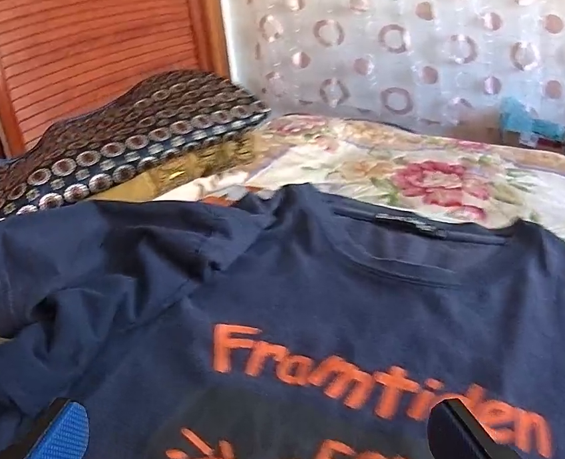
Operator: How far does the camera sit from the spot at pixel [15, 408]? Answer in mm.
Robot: 200 mm.
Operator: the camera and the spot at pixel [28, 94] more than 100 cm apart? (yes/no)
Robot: No.
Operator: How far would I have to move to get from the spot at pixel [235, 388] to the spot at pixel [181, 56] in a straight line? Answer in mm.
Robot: 1146 mm.
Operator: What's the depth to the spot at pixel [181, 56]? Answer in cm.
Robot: 114.1 cm.
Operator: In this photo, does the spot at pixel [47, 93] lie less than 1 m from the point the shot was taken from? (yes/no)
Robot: Yes.
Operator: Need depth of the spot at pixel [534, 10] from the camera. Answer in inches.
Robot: 55.0 in.
